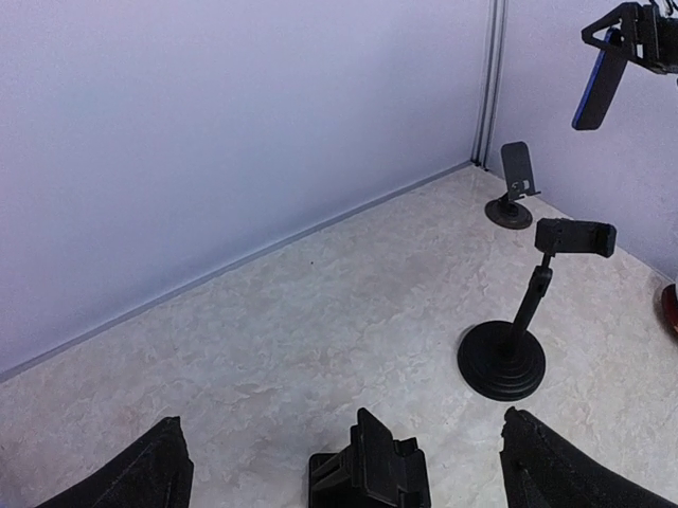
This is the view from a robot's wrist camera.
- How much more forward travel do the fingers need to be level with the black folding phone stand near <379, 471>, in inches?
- 3.4 in.
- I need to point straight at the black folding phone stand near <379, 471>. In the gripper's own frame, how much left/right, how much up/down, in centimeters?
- Shift 2.8 cm to the right and 16.4 cm down.
